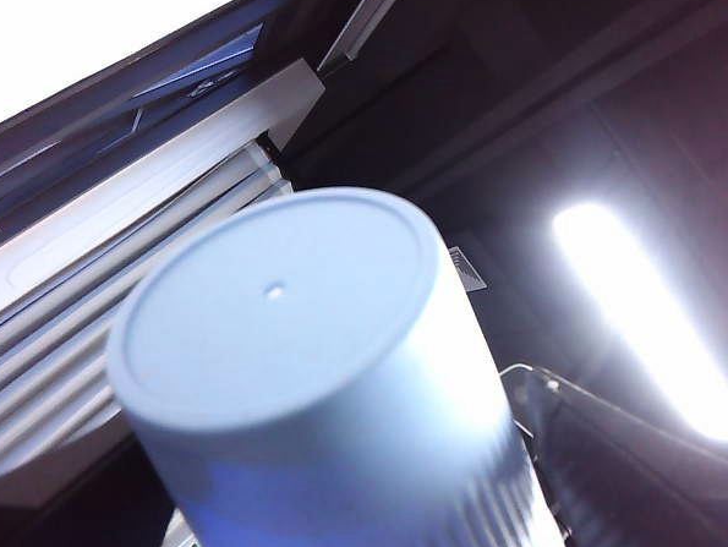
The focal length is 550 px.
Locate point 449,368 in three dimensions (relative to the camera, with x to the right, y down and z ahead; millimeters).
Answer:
(13, 14, 83)

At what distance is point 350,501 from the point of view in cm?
7.8

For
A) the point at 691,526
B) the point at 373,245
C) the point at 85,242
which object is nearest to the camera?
the point at 691,526

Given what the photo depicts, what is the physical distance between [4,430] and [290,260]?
2748 mm

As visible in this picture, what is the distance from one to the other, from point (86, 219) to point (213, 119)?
0.679 m

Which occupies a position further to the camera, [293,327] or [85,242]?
[85,242]

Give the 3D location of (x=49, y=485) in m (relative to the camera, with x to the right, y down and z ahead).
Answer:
(-0.046, 0.031, 0.082)

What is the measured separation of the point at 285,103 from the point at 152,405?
263.4cm

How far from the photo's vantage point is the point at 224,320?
0.088 m

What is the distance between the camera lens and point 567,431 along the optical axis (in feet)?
0.338

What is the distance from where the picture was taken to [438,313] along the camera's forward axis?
0.272 ft

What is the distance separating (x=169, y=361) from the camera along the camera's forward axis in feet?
0.273

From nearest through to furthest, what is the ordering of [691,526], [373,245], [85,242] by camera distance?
[691,526], [373,245], [85,242]

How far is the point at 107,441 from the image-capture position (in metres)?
0.096

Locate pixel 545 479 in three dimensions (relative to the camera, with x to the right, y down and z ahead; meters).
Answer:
(0.037, 0.042, 0.113)

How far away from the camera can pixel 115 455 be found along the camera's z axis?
9.1 centimetres

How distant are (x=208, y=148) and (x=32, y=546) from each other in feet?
8.294

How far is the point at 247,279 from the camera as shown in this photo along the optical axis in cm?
9.4

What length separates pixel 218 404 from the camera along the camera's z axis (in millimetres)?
75

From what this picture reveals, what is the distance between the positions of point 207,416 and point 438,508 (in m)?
0.036

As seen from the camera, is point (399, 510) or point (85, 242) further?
point (85, 242)

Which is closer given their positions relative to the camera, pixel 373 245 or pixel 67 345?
pixel 373 245

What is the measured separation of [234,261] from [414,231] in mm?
32
